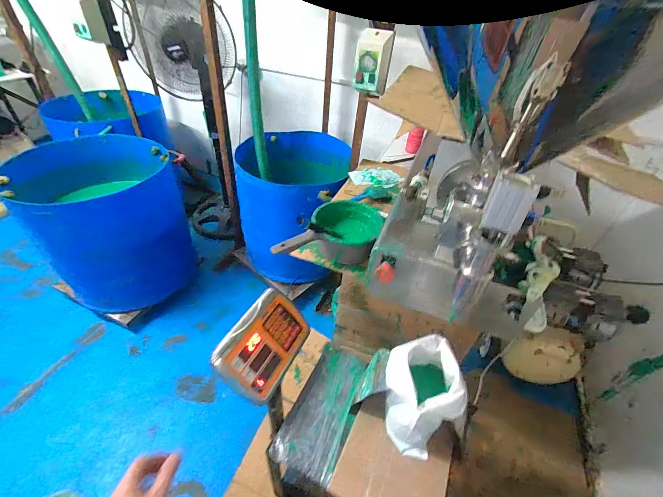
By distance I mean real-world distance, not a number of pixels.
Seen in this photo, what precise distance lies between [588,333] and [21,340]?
2.32 m

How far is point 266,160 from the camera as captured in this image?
4.327 ft

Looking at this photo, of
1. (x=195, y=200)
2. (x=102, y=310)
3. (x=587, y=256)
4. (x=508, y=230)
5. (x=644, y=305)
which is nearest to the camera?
(x=508, y=230)

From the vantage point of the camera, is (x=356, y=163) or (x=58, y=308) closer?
(x=356, y=163)

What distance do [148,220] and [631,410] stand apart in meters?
2.09

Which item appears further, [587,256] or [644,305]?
[587,256]

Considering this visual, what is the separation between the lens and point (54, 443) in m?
1.08

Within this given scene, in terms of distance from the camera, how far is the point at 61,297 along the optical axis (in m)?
1.60

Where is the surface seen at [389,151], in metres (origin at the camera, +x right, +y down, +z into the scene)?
(0.261, -0.436, 1.367)

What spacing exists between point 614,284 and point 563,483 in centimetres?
79.9

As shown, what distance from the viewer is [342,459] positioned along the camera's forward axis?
0.66 metres

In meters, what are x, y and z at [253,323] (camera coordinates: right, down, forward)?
(-0.180, 0.174, 0.701)

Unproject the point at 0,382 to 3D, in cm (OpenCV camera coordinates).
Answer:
(-134.7, 54.4, 123.3)

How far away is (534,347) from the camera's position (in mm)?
1214

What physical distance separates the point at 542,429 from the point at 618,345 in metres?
0.47

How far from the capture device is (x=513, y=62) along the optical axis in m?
0.37

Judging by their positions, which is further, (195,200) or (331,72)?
(195,200)

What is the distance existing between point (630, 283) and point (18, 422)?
7.522 ft

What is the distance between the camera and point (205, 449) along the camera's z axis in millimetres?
1095

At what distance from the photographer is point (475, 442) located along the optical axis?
120.3cm

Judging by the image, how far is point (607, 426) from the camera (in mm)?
1147

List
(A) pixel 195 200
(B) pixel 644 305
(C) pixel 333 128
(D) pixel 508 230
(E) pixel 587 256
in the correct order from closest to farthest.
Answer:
1. (D) pixel 508 230
2. (B) pixel 644 305
3. (E) pixel 587 256
4. (C) pixel 333 128
5. (A) pixel 195 200

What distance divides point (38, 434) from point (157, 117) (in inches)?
69.31
